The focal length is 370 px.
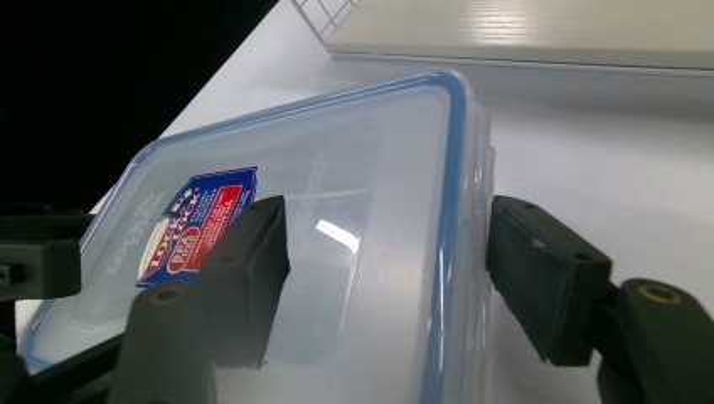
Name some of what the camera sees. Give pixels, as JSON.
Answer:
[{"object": "box", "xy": [354, 253]}]

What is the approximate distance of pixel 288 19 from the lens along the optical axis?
399 millimetres

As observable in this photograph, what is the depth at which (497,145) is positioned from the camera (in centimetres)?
17.6

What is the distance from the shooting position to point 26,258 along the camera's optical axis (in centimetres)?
13.7

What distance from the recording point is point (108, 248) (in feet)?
0.581

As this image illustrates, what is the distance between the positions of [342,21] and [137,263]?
9.73 inches

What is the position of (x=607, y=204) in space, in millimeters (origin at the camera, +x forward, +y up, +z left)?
(138, -1, -95)

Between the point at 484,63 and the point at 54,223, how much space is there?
0.262m

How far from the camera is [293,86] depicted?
310 millimetres

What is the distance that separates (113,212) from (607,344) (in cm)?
21.2

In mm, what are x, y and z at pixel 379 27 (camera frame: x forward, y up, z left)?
(272, 129, -17)

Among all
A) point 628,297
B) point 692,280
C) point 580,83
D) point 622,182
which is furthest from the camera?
point 580,83

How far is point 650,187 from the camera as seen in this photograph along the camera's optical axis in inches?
5.26

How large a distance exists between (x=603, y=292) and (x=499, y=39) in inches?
6.77

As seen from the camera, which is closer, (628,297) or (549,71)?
(628,297)

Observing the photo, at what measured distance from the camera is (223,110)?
362 millimetres

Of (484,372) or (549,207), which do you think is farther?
(549,207)

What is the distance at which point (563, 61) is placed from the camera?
174mm
